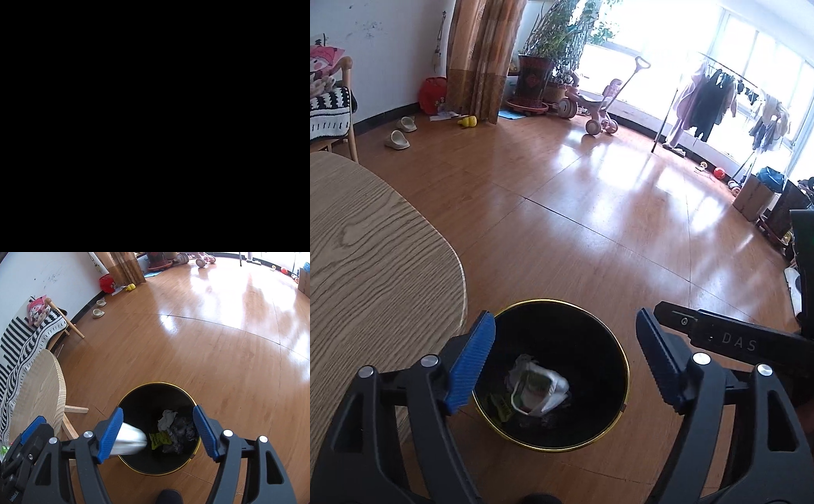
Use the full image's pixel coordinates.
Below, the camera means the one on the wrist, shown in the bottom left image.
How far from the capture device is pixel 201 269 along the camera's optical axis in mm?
1193

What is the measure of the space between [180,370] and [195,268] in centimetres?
169.3

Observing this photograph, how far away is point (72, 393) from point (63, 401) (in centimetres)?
83.1

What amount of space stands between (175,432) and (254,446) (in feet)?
1.41

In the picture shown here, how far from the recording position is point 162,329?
82.4cm

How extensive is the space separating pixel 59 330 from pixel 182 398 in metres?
1.22

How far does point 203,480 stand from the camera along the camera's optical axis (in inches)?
14.44

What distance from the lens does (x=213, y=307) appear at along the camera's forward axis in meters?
0.77

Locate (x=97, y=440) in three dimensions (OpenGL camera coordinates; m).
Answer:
(-0.037, -0.040, -0.072)

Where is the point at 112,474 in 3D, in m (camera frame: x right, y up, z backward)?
(-0.216, -0.481, -0.491)

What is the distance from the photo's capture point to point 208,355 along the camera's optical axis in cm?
61.5

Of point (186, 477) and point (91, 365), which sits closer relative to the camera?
point (186, 477)

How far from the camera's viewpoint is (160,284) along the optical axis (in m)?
1.25

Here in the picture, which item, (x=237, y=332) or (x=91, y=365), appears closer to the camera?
(x=237, y=332)

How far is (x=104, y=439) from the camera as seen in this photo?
0.07 meters

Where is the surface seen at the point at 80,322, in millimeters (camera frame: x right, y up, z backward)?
(-1118, 813, -1561)

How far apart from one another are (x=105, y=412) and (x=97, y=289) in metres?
2.05

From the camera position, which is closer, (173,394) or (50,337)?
(173,394)

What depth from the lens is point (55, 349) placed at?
1501mm

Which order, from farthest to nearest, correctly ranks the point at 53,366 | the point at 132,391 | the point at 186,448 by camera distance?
the point at 186,448, the point at 132,391, the point at 53,366

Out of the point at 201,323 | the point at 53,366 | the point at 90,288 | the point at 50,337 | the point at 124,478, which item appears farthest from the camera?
the point at 90,288

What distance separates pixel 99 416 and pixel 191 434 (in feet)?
1.69

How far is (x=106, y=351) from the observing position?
92.6 cm
